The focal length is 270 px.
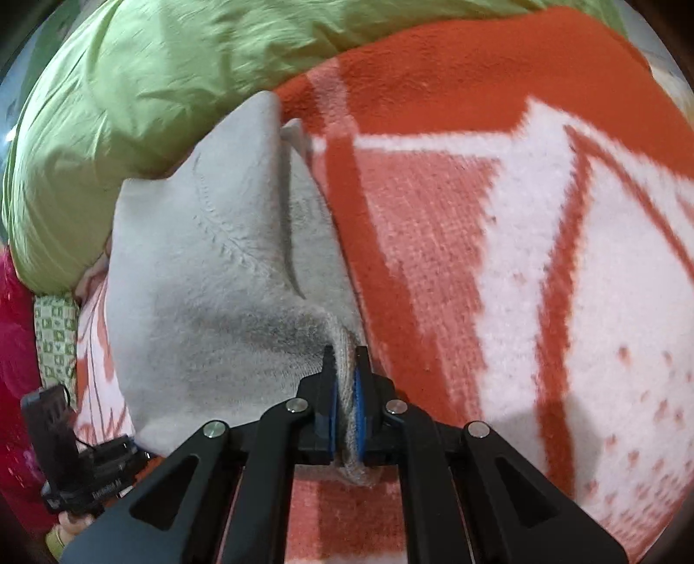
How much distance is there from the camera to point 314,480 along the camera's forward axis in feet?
0.327

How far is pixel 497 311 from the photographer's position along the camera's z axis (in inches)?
3.50

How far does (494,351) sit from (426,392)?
0.100ft

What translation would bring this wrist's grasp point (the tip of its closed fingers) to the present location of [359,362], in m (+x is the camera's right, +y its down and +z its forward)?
(0.004, -0.009, -0.033)

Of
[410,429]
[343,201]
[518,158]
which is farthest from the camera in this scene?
[343,201]

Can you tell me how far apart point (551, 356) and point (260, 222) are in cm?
14.0

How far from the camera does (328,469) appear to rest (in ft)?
0.300

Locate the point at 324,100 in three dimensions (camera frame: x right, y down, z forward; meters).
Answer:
(-0.016, -0.144, 0.167)

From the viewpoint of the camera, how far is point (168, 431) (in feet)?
0.386

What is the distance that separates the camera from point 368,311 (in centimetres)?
11.4

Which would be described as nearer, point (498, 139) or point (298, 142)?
point (498, 139)

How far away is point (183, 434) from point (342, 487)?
93mm

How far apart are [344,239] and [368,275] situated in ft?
0.081

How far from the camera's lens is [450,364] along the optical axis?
0.091 meters

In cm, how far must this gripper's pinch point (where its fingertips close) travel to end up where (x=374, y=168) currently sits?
10.2

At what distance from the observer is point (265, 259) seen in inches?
4.68

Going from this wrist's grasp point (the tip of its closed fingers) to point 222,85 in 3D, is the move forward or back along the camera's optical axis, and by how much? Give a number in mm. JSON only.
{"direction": "forward", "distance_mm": 31}

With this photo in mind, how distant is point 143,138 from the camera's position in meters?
0.172

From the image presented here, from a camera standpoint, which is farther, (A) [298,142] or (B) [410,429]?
(A) [298,142]

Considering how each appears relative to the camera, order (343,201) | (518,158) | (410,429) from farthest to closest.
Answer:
(343,201), (518,158), (410,429)

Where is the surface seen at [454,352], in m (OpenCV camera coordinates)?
(0.041, 0.024, 0.092)

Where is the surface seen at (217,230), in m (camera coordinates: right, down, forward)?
(-0.069, -0.031, 0.129)

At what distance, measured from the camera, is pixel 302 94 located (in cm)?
16.6

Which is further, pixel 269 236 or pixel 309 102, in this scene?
pixel 309 102

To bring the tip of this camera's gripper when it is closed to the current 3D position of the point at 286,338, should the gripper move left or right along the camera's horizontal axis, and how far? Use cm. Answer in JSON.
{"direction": "left", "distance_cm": 2.7}

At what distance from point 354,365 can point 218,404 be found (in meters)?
0.078

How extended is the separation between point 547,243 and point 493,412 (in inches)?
2.74
